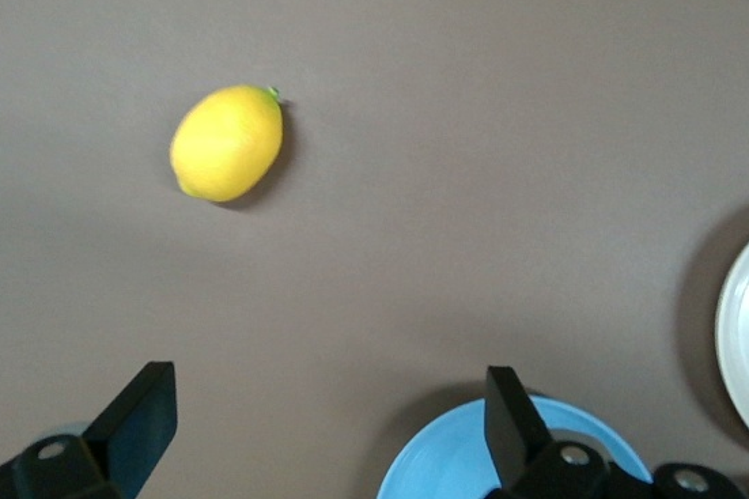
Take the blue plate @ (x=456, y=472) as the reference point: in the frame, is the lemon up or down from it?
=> up
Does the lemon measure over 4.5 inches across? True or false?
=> False
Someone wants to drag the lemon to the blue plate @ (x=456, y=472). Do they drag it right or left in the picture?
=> right
